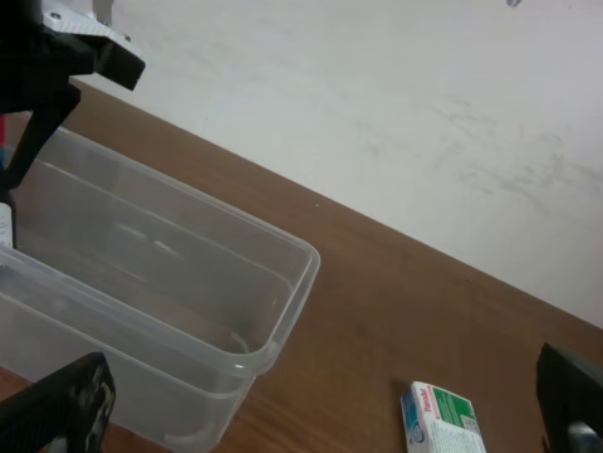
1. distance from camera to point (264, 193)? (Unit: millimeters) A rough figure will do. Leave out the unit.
578
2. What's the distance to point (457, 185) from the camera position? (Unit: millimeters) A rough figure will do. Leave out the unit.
588
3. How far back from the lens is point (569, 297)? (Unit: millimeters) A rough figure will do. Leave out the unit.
617
